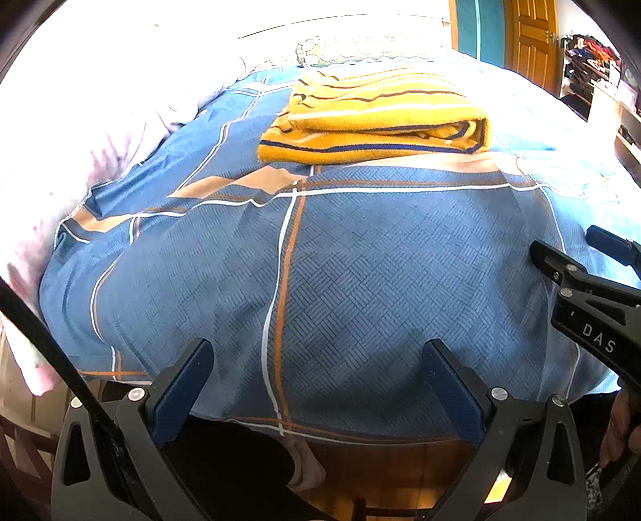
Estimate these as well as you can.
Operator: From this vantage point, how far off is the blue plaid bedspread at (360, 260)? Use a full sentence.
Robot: The image puts the blue plaid bedspread at (360, 260) at a depth of 14.4 centimeters.
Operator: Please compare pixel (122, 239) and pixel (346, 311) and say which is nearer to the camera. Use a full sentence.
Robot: Of the two, pixel (122, 239) and pixel (346, 311), the one nearest the camera is pixel (346, 311).
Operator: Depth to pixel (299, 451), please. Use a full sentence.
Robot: The estimated depth of pixel (299, 451) from the camera is 41.2 centimeters.
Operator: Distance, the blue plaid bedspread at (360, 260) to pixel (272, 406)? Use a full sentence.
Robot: The blue plaid bedspread at (360, 260) and pixel (272, 406) sit about 10.6 centimeters from each other.
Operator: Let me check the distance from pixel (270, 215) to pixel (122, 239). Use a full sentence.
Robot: Pixel (270, 215) and pixel (122, 239) are 17.8 centimeters apart.
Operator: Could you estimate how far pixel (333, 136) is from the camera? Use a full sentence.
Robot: Looking through the camera, pixel (333, 136) is about 20.3 centimeters away.
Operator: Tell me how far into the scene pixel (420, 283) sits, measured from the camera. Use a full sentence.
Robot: Judging by eye, pixel (420, 283) is 13.2 centimeters from the camera.
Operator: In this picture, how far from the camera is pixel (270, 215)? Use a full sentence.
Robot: The distance between the lens and pixel (270, 215) is 17.6 centimeters.
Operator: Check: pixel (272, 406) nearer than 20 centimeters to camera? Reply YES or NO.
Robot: YES
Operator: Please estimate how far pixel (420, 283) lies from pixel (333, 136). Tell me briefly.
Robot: Straight-line distance, pixel (420, 283) to pixel (333, 136): 15.3 centimeters.
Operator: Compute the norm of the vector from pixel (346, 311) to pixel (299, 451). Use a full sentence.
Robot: The estimated distance from pixel (299, 451) to pixel (346, 311) is 46.2 centimeters.
